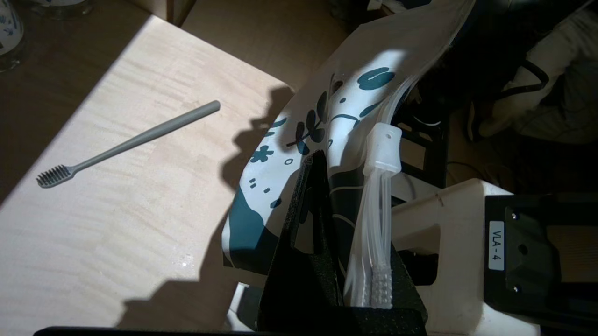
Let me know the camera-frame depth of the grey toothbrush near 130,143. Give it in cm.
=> 29.3 cm
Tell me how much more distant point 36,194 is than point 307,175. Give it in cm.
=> 15.6 cm
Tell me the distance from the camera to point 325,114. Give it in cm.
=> 12.0 cm
